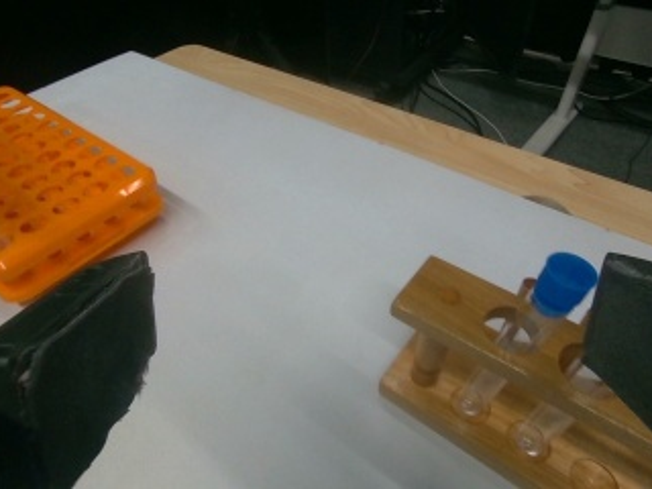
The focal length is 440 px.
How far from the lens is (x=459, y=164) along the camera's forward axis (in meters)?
0.428

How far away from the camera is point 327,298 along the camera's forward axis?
29.4cm

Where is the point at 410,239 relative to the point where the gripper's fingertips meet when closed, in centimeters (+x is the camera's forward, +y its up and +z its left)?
(21.7, 1.0, -5.5)

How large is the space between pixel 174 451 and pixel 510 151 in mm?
391

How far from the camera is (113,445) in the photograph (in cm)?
23.1

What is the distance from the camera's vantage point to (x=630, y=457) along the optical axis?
20.6 cm

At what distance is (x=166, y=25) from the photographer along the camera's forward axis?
134.6 cm

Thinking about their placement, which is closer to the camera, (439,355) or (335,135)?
(439,355)

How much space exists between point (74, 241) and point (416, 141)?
1.072 ft

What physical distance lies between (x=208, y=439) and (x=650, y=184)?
5.083ft

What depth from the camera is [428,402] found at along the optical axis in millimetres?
228

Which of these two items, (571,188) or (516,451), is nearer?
(516,451)

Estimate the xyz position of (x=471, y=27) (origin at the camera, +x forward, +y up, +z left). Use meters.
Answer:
(1.878, 0.925, -0.621)

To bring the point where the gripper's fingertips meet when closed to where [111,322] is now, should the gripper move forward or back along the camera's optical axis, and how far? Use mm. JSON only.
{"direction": "back", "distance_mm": 43}

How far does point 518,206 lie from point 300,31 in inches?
55.92

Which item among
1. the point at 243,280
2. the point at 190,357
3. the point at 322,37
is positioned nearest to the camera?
the point at 190,357

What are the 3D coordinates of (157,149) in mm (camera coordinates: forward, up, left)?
(427, 92, 163)

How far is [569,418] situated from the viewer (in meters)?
0.179

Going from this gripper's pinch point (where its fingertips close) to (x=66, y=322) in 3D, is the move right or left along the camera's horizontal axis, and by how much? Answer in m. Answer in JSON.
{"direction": "left", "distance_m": 0.044}

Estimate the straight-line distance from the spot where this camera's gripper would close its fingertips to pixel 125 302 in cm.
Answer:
5.7

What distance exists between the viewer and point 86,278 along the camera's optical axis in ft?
0.240

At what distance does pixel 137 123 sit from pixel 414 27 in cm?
147.6

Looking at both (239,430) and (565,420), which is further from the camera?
(239,430)

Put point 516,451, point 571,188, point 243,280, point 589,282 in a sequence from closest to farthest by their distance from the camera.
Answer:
point 589,282 → point 516,451 → point 243,280 → point 571,188

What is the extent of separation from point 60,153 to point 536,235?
36.9cm

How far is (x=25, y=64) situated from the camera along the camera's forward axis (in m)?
1.034

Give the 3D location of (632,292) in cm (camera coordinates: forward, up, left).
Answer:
(7.6, -0.8, -5.2)
